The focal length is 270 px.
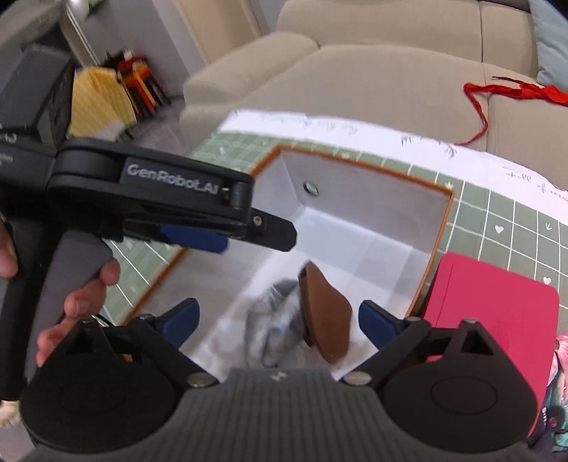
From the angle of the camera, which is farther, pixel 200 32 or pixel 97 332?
pixel 200 32

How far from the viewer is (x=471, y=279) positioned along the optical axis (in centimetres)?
15.0

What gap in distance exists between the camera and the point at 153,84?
203.3 centimetres

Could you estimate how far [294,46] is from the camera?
35.11 inches

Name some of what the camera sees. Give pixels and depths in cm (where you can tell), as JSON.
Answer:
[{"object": "red ribbon", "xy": [515, 91]}, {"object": "brown leather pouch", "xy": [327, 316], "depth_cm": 21.2}, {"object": "crumpled silver-grey pouch", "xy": [280, 320], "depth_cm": 25.5}, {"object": "pink box", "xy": [497, 306], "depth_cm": 13.2}]

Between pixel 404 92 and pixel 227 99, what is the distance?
53.9 centimetres

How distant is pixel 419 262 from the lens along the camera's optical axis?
0.282 m

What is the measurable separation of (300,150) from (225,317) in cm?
22.1

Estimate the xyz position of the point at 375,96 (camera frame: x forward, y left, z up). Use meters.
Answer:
(0.540, -0.227, 0.342)

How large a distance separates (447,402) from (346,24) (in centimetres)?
122.9

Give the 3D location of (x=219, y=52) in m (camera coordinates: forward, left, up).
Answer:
(1.997, 0.561, 1.752)

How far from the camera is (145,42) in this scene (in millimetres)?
1743

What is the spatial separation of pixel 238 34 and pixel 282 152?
263.0 cm

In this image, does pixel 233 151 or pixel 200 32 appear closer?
pixel 233 151

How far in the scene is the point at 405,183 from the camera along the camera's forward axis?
230 millimetres

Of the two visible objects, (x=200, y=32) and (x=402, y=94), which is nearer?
(x=402, y=94)

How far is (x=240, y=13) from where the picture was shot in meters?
1.937

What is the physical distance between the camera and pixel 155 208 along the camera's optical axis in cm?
9.4
